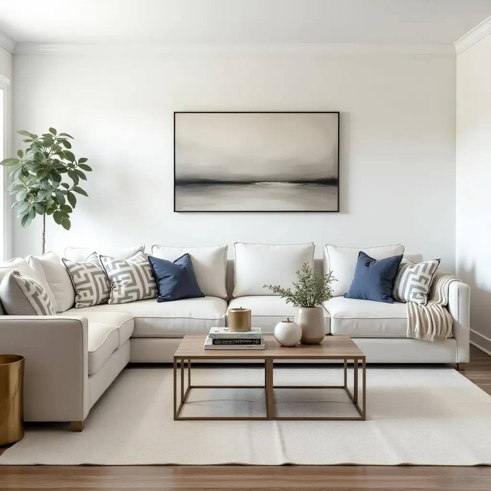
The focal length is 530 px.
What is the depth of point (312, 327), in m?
3.072
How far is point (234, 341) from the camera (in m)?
3.000
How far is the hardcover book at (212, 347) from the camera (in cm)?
298.6
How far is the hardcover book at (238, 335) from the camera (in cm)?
301.4
